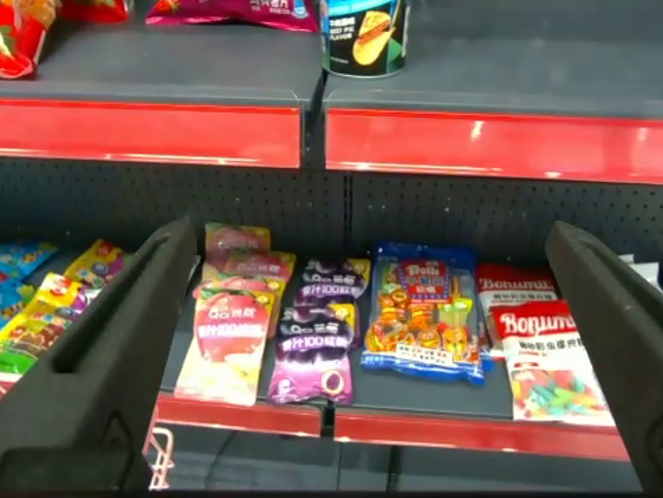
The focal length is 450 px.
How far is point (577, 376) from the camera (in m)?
0.579
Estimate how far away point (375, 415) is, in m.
0.570
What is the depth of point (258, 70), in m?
0.334
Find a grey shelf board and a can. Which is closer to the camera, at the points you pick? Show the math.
Grey shelf board: pixel (530, 56), depth: about 35.2 cm
Can: pixel (361, 21), depth: about 30.5 cm
Depths: 30.5 < 35.2
Closer: can
